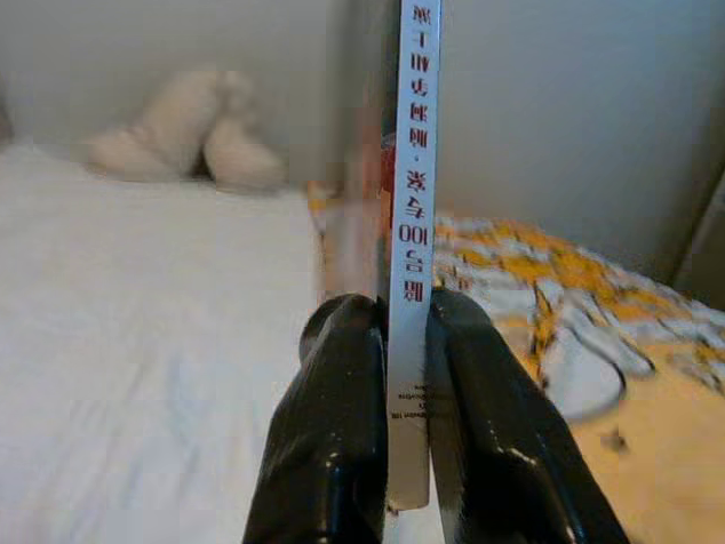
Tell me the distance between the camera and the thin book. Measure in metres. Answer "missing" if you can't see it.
0.085
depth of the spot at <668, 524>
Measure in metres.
0.321
